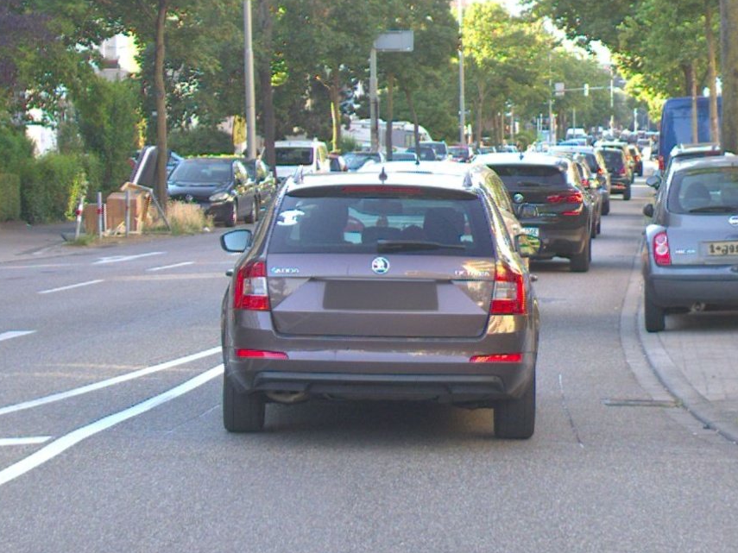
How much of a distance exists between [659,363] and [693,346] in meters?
1.67

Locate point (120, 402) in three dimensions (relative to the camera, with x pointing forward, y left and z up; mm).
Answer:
(18457, 1545, -781)

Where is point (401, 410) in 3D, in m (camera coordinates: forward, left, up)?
(15.38, -0.17, -0.69)

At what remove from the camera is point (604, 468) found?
15298 mm

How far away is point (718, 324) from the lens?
26931mm

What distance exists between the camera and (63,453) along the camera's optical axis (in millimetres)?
15385

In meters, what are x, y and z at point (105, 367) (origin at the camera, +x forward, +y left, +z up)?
(21.44, 1.90, -0.65)

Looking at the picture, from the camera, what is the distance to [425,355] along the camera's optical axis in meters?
15.1

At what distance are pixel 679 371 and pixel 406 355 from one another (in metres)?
6.85

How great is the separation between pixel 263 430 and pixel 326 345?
3.09 ft

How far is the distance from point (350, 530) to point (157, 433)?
4.11 meters

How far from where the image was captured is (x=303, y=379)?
15.2 metres

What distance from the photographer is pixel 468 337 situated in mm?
15230

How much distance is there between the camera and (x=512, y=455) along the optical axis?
15.8 metres

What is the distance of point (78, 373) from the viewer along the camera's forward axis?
20530 mm

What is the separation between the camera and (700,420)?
1836 centimetres

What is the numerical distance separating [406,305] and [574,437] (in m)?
2.21

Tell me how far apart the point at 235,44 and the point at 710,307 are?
48.2 meters
